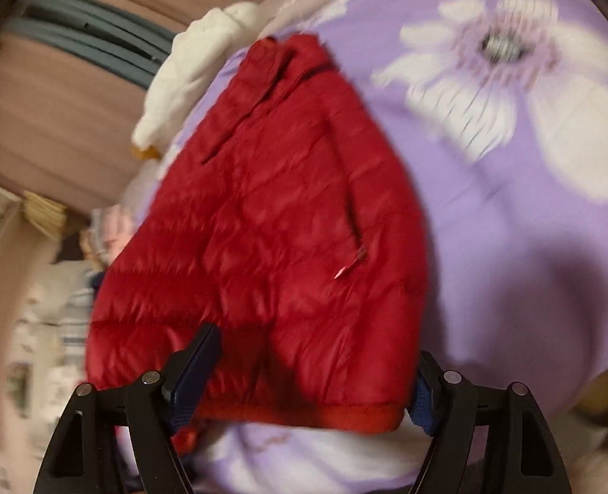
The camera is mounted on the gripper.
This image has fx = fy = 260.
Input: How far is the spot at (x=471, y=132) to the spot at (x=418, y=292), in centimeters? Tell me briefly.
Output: As the crow flies, the spot at (x=471, y=132) to the spot at (x=418, y=292) is 8.9 cm.
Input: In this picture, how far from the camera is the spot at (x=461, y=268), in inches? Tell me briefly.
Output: Seen from the camera, the spot at (x=461, y=268) lies at a depth of 3.8 in.
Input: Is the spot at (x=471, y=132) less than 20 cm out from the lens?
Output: yep
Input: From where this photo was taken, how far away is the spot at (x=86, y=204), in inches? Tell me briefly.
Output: Relative to the camera, the spot at (x=86, y=204) sits at a depth of 49.0 in.
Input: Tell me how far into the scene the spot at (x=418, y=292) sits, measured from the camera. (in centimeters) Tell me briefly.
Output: Measured from the camera, the spot at (x=418, y=292) is 9.3 cm away.
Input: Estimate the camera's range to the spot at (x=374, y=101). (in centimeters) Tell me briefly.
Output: From the lens, the spot at (x=374, y=101) is about 16.7 cm away.
